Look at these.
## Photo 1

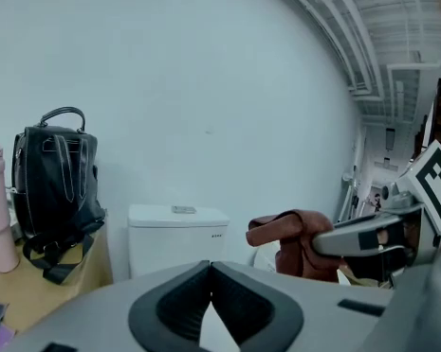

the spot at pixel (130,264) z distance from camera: 14.3 inches.
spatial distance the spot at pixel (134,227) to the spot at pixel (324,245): 17.0 inches.
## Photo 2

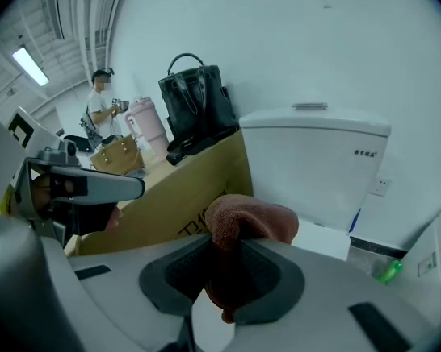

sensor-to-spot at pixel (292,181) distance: 11.9 inches.
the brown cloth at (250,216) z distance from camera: 4.0 inches.
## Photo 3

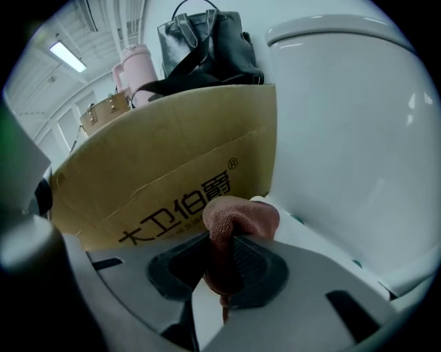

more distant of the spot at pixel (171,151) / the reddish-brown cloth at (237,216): The spot at pixel (171,151).
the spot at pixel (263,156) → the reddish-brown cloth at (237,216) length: 11.8 inches.
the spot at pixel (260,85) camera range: 8.0 inches.
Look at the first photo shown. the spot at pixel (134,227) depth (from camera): 13.8 inches.
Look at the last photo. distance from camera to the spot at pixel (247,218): 4.1 inches.
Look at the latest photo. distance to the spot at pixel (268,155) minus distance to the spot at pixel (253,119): 4.4 inches.
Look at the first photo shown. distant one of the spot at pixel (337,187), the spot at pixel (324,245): The spot at pixel (337,187).
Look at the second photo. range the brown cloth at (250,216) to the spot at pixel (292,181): 10.5 inches.
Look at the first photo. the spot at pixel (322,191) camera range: 57.0 inches.
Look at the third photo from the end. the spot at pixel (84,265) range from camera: 7.8 inches.
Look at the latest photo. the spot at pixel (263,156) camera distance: 13.5 inches.
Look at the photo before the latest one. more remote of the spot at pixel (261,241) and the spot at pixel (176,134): The spot at pixel (176,134).
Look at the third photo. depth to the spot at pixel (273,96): 9.7 inches.
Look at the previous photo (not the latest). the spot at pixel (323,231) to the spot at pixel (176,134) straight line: 22.8 inches.
